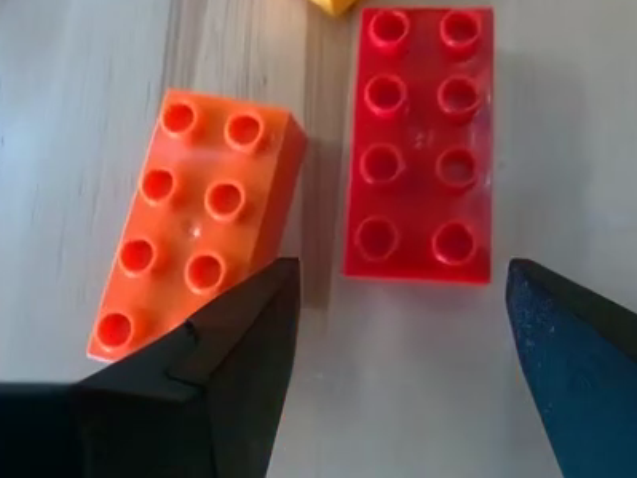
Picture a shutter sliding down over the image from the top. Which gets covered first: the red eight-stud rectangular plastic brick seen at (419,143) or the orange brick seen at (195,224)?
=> the red eight-stud rectangular plastic brick
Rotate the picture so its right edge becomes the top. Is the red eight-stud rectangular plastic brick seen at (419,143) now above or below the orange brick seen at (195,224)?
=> above
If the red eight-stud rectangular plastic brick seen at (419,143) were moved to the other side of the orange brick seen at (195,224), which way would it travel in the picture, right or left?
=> left
